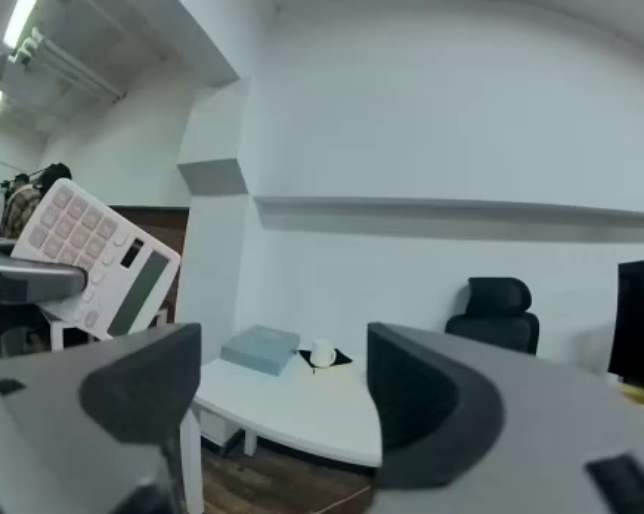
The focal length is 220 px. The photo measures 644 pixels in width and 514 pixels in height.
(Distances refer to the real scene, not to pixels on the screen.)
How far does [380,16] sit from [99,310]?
77.46 inches

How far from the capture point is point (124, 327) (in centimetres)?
17.3

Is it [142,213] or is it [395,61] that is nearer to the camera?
[395,61]

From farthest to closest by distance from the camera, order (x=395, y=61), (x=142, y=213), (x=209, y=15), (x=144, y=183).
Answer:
(x=142, y=213), (x=144, y=183), (x=395, y=61), (x=209, y=15)

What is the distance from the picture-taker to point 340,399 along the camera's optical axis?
0.69 m

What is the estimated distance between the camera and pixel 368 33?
100.9 cm

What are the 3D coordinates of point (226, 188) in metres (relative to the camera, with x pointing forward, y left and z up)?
(1.060, 0.497, 0.355)

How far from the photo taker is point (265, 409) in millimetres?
574

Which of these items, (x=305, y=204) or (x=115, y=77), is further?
(x=115, y=77)

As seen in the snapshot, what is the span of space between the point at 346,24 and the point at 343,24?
0.069 ft

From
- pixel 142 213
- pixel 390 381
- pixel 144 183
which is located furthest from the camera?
pixel 142 213

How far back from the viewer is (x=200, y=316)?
1.07 metres

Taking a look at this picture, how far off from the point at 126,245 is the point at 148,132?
81.70 inches

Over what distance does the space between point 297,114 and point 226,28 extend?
646 mm

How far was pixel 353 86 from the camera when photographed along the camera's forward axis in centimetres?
101.0

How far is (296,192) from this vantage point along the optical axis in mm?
1040

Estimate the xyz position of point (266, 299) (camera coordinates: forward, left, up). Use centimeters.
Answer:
(120.6, 29.6, -23.6)

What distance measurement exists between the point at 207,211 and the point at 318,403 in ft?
3.41

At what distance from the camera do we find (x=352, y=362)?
3.219 ft

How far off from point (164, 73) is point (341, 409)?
293.2 centimetres

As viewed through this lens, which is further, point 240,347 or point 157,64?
point 157,64

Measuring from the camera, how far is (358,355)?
1.08m

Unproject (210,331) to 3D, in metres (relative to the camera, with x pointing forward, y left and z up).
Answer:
(1.054, 0.553, -0.403)
